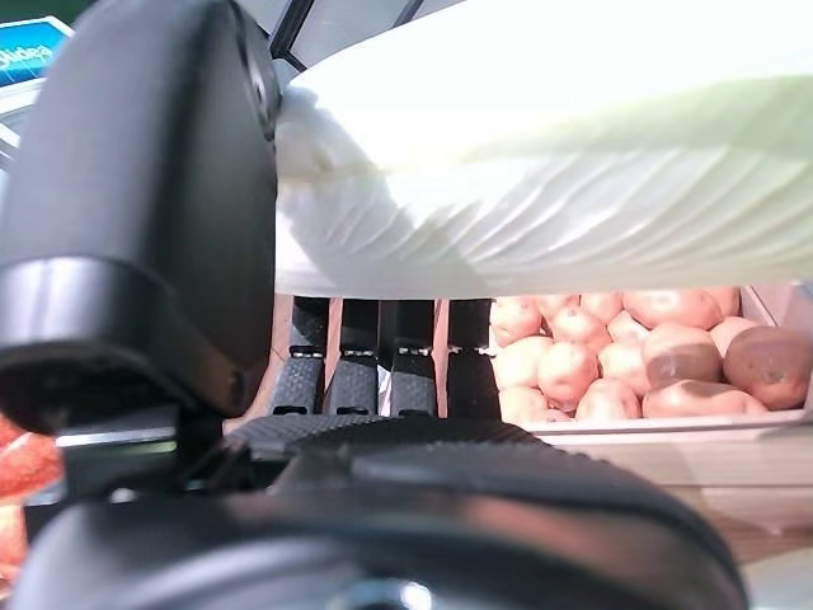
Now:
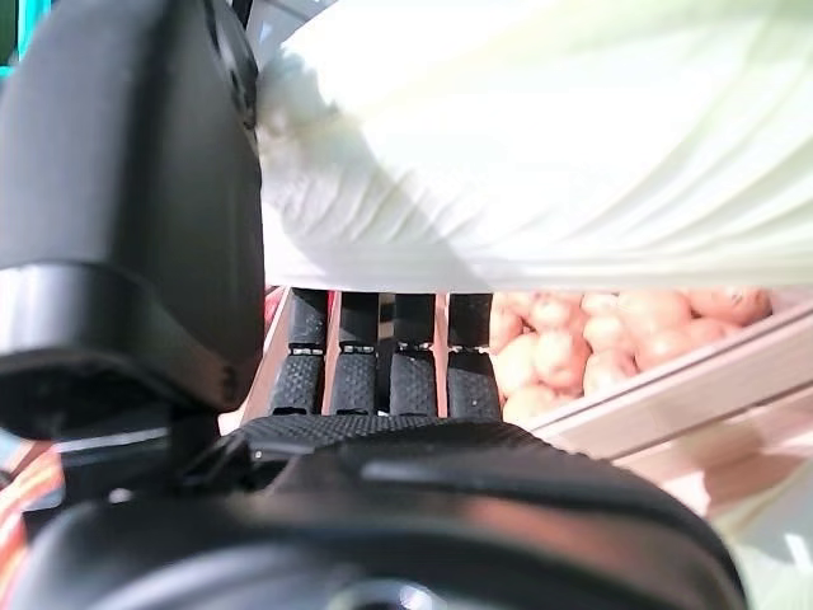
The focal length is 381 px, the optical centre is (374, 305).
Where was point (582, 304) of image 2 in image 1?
[609, 325]
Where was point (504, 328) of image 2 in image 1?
[521, 323]
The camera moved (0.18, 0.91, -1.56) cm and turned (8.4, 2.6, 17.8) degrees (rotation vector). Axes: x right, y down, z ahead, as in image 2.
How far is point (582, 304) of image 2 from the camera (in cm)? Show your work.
Same point in image 1: (609, 325)
Lens distortion: small
With the camera's turn undone = (609, 325) rotated by (-8.4, -2.6, -17.8) degrees = (590, 310)
Disparity in x = 590 - 582 = 8 px, too small to triangulate
Estimated depth: about 47.2 cm
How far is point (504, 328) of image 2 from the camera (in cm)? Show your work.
Same point in image 1: (521, 323)
Lens distortion: small
With the camera's turn undone = (521, 323) rotated by (-8.4, -2.6, -17.8) degrees = (510, 335)
Disparity in y = 335 - 328 = 7 px, too small to triangulate
Estimated depth: about 53.0 cm
